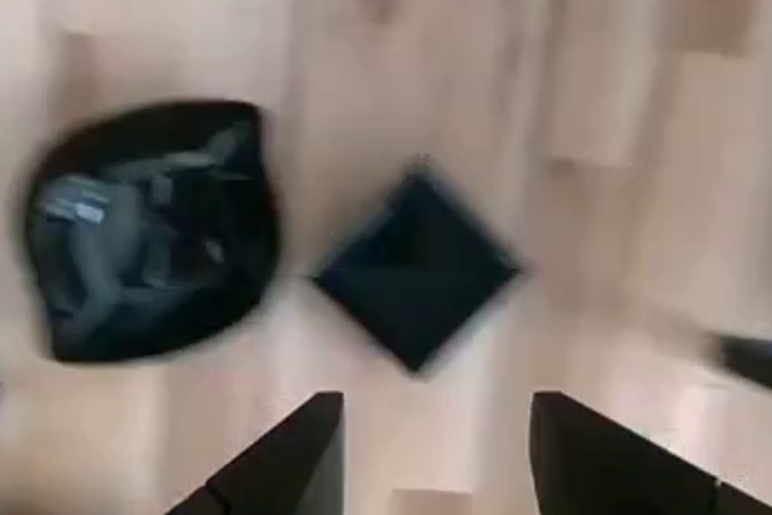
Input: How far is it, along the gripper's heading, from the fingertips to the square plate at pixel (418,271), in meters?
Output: 0.169
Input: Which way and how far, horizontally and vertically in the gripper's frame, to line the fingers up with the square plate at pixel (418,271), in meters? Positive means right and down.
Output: [0.004, 0.034]
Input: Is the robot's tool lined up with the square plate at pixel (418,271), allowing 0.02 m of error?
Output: No.
